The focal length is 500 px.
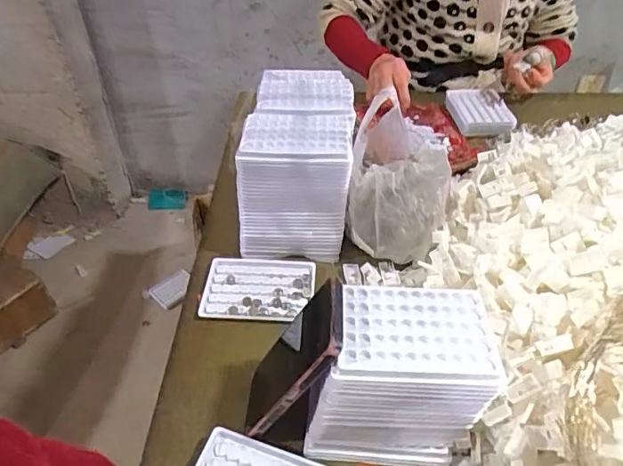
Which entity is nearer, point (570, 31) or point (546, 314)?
point (546, 314)

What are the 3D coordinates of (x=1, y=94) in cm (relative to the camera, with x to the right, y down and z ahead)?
(-85.3, -38.1, 136.7)

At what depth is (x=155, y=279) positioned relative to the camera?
1.576 m

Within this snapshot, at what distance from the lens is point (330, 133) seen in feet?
1.848

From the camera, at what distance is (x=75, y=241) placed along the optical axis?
1.613 m

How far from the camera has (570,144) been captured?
585 millimetres

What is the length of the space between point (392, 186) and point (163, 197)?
1326mm

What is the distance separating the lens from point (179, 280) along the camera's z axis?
58.57 inches

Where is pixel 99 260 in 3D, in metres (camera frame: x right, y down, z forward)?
(-0.681, 0.087, 1.593)

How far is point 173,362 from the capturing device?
521mm

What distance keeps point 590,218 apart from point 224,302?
396 mm

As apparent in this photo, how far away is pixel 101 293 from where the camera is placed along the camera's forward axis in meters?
1.493

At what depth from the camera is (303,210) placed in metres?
0.592

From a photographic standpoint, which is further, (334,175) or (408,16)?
(408,16)

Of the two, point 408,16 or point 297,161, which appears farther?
point 408,16

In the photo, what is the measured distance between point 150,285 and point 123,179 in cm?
36.9

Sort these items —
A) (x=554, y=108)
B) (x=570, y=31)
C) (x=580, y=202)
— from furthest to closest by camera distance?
(x=570, y=31) > (x=554, y=108) > (x=580, y=202)

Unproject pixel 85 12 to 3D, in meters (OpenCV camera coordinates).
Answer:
(-0.587, -0.573, 1.293)

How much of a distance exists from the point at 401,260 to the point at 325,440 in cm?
24.2

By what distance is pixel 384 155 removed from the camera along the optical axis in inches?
27.72

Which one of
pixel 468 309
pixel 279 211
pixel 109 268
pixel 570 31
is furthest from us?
pixel 109 268

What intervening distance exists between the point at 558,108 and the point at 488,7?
25.3 cm

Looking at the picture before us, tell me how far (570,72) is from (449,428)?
1.618 meters
